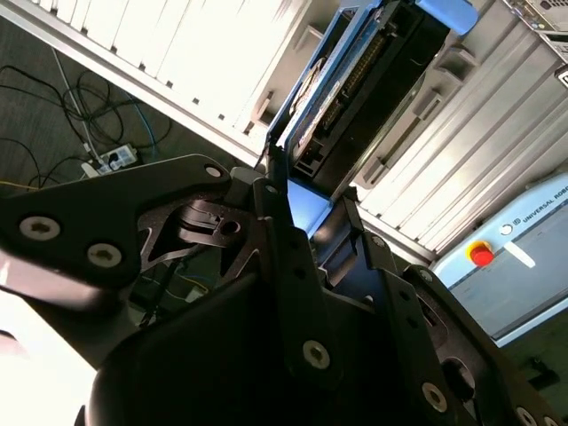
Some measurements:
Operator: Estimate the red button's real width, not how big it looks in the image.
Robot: Approx. 3.4 cm
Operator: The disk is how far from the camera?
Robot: Approx. 13.2 cm
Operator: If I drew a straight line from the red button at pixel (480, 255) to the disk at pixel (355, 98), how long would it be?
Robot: Approx. 47.7 cm
